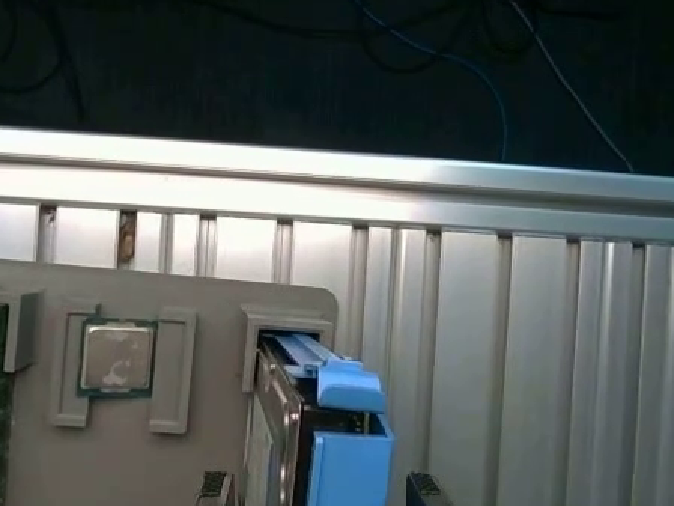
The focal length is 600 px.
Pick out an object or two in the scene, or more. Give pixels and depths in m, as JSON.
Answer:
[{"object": "processor chip", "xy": [119, 354], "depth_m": 0.276}, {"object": "disk", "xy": [277, 446], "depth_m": 0.172}, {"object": "grey holder tray", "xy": [33, 295], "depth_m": 0.270}]

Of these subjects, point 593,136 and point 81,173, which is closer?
point 81,173

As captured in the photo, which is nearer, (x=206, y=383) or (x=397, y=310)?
(x=206, y=383)

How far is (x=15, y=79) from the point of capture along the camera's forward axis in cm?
105.3

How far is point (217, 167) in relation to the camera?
30.3 cm

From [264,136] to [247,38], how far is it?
7.40 inches

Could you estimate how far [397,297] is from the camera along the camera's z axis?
1.045ft

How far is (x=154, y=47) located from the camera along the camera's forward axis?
1.091 metres

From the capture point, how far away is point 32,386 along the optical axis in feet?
0.907

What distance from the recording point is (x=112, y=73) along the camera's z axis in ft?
3.538

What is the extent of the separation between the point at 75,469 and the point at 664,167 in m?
1.294

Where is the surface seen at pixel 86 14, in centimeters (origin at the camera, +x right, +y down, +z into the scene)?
(-46.5, -44.3, 107.2)

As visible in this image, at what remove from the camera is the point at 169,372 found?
0.281m

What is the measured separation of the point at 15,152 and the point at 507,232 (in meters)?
0.259

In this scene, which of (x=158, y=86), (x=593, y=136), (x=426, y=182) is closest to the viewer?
(x=426, y=182)

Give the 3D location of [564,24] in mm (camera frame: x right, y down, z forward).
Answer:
(456, -457, 1236)

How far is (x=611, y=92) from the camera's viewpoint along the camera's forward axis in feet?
4.103

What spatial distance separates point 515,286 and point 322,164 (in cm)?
12.3
